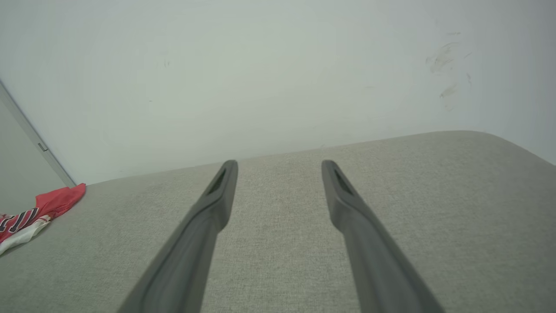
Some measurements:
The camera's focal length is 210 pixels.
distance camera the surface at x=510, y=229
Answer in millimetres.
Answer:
209 millimeters
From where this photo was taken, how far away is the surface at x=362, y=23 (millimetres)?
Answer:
517 millimeters
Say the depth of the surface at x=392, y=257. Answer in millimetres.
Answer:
61 millimeters
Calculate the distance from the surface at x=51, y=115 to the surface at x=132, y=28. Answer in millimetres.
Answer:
497 millimeters
